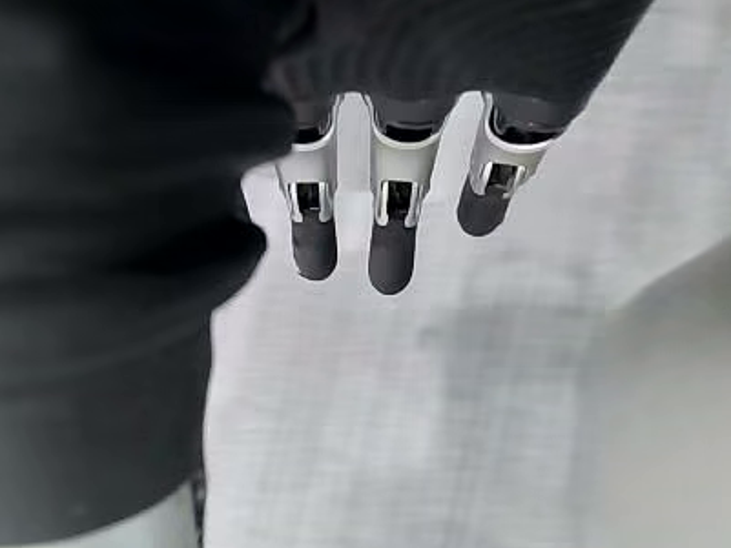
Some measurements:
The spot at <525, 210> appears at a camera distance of 51.7 cm.
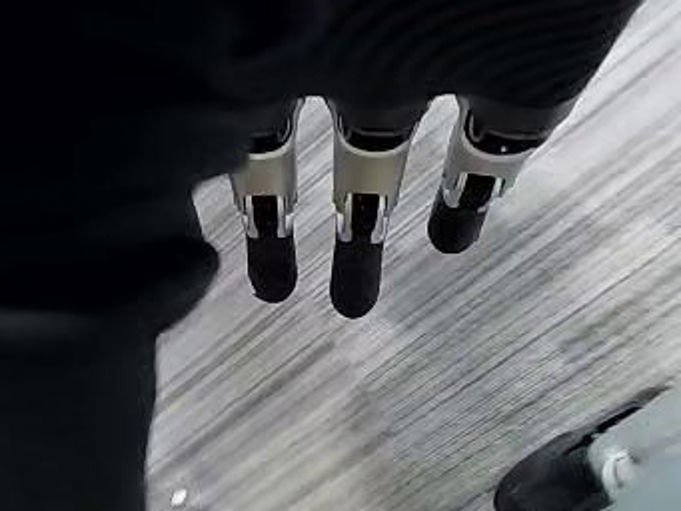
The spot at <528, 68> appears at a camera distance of 8.3 cm.
